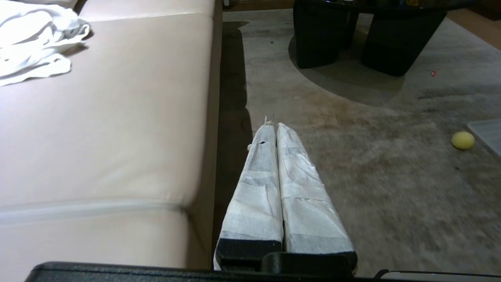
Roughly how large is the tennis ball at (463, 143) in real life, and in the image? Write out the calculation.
Physical span ≈ 7.2 cm
Opposite edges: (463, 131), (463, 150)
Span in the image = 150 - 131 = 19 px
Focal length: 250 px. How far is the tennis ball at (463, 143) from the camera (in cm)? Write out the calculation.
Depth = focal length · physical span / span in the image = 250 · 7.2 / 19 = 94.7 cm
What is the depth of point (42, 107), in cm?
51.3
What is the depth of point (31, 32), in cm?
66.4
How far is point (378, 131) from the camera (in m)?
1.041
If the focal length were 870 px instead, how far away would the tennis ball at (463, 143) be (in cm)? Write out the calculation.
Depth = focal length · physical span / span in the image = 870 · 7.2 / 19 = 329.7 cm
